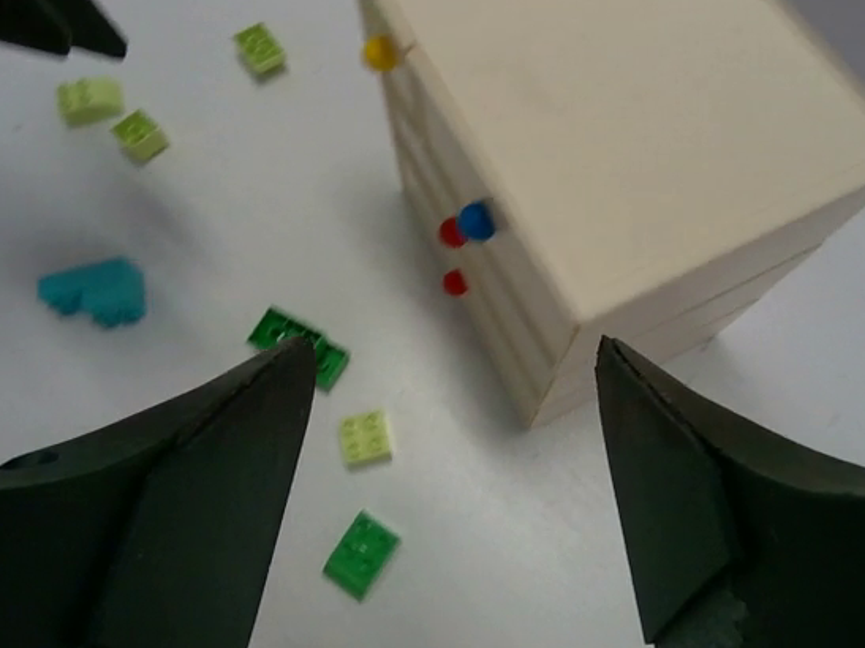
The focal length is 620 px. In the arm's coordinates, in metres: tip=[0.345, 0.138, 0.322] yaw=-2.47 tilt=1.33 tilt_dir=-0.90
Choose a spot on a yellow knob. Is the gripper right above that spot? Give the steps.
Yellow knob: at (380, 52)
Where the gripper would land: (462, 498)
Gap right in the picture ≈ -0.044 m
Gap up in the picture ≈ 0.195 m
Picture right, in the arm's axes = (cos(yaw), sin(yaw)) = (cos(-2.47), sin(-2.47)) = (-0.783, -0.622)
Picture up, in the arm's axes = (-sin(yaw), cos(yaw)) = (0.622, -0.783)
Move = gap right · picture right + gap up · picture up = -0.044 · (-0.783, -0.622) + 0.195 · (0.622, -0.783) = (0.156, -0.125) m
Goal = tip + move = (0.345, 0.138) + (0.156, -0.125) = (0.501, 0.013) m
Length of the move = √(0.156² + (-0.125)²) = 0.200 m
Lined up (within 0.02 m)? 0.200 ≥ 0.02, so no
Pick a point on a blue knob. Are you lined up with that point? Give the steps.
Blue knob: at (475, 225)
Where the gripper would land: (462, 498)
Gap right in the picture ≈ 0.005 m
Gap up in the picture ≈ 0.096 m
Picture right, in the arm's axes = (cos(yaw), sin(yaw)) = (cos(-2.47), sin(-2.47)) = (-0.783, -0.622)
Picture up, in the arm's axes = (-sin(yaw), cos(yaw)) = (0.622, -0.783)
Move = gap right · picture right + gap up · picture up = 0.005 · (-0.783, -0.622) + 0.096 · (0.622, -0.783) = (0.056, -0.078) m
Goal = tip + move = (0.345, 0.138) + (0.056, -0.078) = (0.401, 0.060) m
Length of the move = √(0.056² + (-0.078)²) = 0.096 m
Lined up (within 0.02 m)? 0.096 ≥ 0.02, so no
